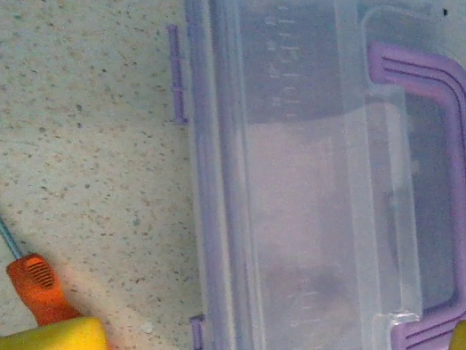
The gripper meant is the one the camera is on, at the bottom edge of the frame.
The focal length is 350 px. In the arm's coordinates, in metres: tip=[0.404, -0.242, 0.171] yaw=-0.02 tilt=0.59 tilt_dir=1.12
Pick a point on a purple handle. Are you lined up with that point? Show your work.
Purple handle: pixel (456, 85)
Where the gripper would land: (219, 270)
Error right in the image ≈ 0.093 m
Error up in the image ≈ 0.094 m
Image right, in the arm's axes = (cos(yaw), sin(yaw)) = (cos(-0.02), sin(-0.02)) = (1.000, -0.020)
Image up, in the arm's axes = (-sin(yaw), cos(yaw)) = (0.020, 1.000)
Move = error right × image right + error up × image up = 0.093 × (1.000, -0.020) + 0.094 × (0.020, 1.000) = (0.095, 0.092) m
Goal = tip + move = (0.404, -0.242) + (0.095, 0.092) = (0.499, -0.150) m
Distance to move = √(0.095² + 0.092²) = 0.132 m
Lined up (within 0.02 m)? 0.132 ≥ 0.02, so no
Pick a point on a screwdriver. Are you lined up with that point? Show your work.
Screwdriver: pixel (34, 278)
Where the gripper would land: (219, 270)
Error right in the image ≈ -0.109 m
Error up in the image ≈ 0.000 m
Image right, in the arm's axes = (cos(yaw), sin(yaw)) = (cos(-0.02), sin(-0.02)) = (1.000, -0.020)
Image up, in the arm's axes = (-sin(yaw), cos(yaw)) = (0.020, 1.000)
Move = error right × image right + error up × image up = -0.109 × (1.000, -0.020) + 0.000 × (0.020, 1.000) = (-0.109, 0.002) m
Goal = tip + move = (0.404, -0.242) + (-0.109, 0.002) = (0.295, -0.240) m
Distance to move = √((-0.109)² + 0.002²) = 0.109 m
Lined up (within 0.02 m)? 0.109 ≥ 0.02, so no
